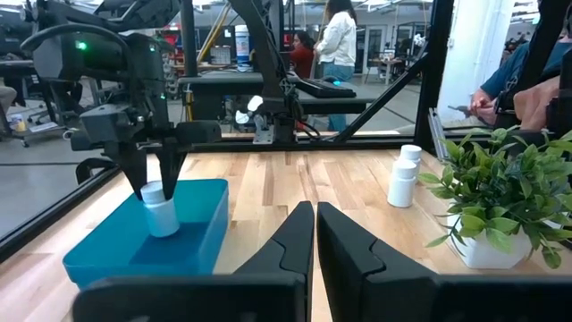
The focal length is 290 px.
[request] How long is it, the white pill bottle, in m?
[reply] about 0.075 m
